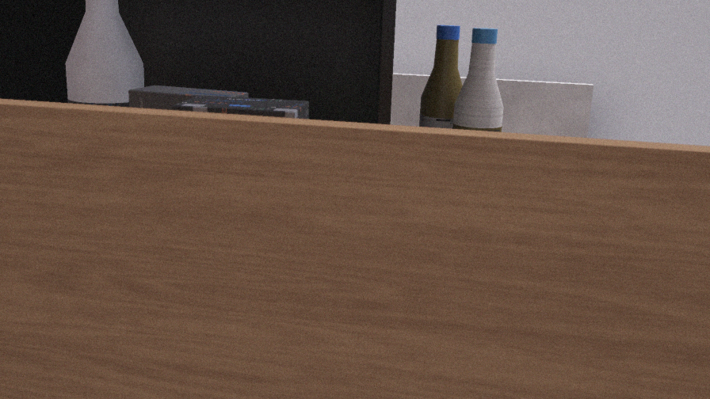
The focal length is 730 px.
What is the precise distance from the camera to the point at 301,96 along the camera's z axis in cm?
103.5

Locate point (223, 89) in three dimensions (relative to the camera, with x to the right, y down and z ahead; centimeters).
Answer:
(-18.6, -15.7, 103.6)

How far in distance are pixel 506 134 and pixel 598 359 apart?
0.14m

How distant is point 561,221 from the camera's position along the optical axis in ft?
1.30

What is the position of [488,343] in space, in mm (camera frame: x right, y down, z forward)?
(77, 84, 422)

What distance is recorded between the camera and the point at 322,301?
1.427 ft

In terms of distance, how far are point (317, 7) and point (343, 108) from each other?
0.14 meters

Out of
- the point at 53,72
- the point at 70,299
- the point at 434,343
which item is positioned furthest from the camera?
the point at 53,72

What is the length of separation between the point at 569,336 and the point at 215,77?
739 millimetres

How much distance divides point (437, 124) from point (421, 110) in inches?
1.32

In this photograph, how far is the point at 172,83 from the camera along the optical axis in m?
1.03

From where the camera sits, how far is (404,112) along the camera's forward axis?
1.45 meters

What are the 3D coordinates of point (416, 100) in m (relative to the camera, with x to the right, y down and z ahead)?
(0.121, -0.194, 1.435)

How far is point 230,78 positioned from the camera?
3.384 feet

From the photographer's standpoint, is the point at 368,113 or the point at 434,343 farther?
the point at 368,113

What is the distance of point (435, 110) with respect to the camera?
94.3 cm

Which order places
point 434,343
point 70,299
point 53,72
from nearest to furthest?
point 434,343, point 70,299, point 53,72

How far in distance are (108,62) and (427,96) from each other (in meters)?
0.41

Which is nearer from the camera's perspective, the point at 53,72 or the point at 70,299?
the point at 70,299

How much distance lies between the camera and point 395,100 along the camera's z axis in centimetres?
144.2

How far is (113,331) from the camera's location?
1.534 feet

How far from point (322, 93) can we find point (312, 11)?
114 millimetres
